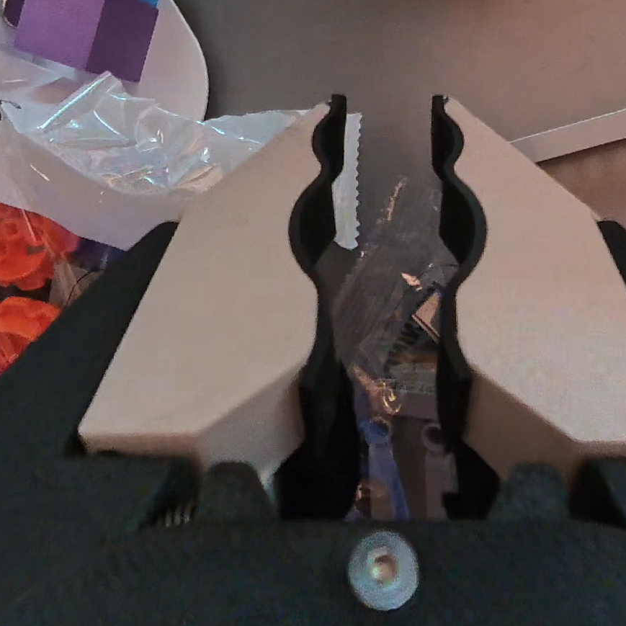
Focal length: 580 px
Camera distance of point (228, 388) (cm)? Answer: About 7.5 centimeters
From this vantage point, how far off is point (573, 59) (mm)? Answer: About 147 millimeters
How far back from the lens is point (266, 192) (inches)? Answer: About 4.0 inches
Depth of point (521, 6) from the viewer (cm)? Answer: About 14.7 centimeters
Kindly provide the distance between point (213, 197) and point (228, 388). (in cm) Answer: About 3.9 centimeters
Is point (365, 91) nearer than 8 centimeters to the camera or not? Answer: No
